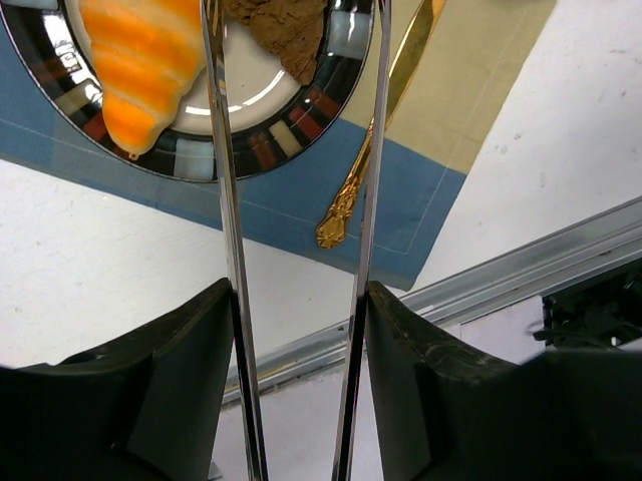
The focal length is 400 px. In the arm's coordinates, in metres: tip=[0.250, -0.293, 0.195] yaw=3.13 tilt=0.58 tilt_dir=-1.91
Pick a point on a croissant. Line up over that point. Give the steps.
Croissant: at (147, 50)
Spot straight below the gripper: (262, 192)
Error right in the picture ≈ -0.064 m
Error up in the picture ≈ 0.095 m
Picture right, in the arm's axes = (cos(yaw), sin(yaw)) = (cos(3.13), sin(3.13)) = (-1.000, 0.012)
Picture up, in the arm's axes = (-sin(yaw), cos(yaw)) = (-0.012, -1.000)
Move = error right × picture right + error up × picture up = -0.064 × (-1.000, 0.012) + 0.095 × (-0.012, -1.000) = (0.063, -0.096) m
Goal = tip + move = (0.250, -0.293) + (0.063, -0.096) = (0.313, -0.389) m
Distance to move = √(0.063² + (-0.096)²) = 0.115 m
Lined up already (within 0.02 m)? 0.115 ≥ 0.02, so no
